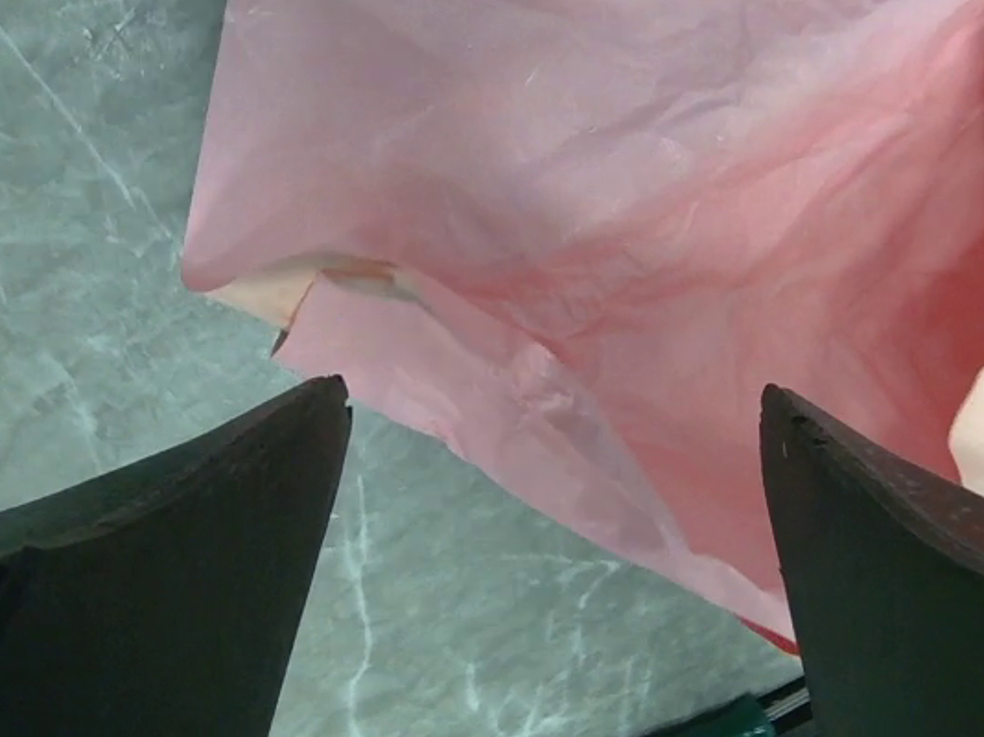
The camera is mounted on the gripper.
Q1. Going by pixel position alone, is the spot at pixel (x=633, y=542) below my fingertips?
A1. Yes.

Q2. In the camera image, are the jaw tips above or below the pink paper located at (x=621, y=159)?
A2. Below.

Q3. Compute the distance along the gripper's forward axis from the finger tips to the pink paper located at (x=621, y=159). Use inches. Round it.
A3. ~4in.

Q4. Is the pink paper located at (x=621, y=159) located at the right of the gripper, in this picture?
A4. Yes.

